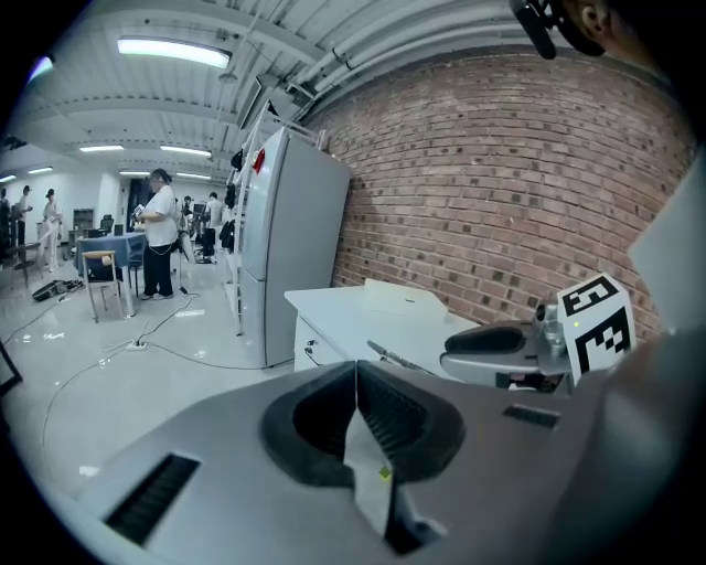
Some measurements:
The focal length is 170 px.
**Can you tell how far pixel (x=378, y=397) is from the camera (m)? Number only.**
0.082

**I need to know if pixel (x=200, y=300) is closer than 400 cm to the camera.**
Yes

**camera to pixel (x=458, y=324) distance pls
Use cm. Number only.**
60.3

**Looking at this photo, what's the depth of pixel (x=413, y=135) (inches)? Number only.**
31.4

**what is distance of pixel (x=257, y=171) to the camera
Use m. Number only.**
0.836

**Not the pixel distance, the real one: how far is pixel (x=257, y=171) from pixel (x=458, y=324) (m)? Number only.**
1.359

